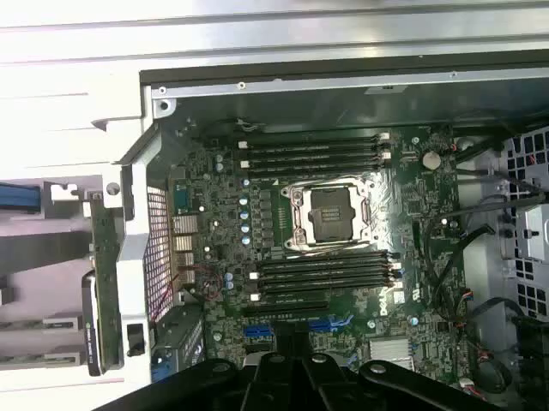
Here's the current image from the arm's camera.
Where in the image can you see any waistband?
I can't tell, because I don't see any waistband.
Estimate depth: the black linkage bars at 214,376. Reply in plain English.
Looks like 10 cm.
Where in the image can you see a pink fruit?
The camera can't see the pink fruit from here.
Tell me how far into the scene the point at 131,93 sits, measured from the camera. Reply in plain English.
Maybe 21 cm.
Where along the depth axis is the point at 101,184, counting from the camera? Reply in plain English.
About 37 cm.
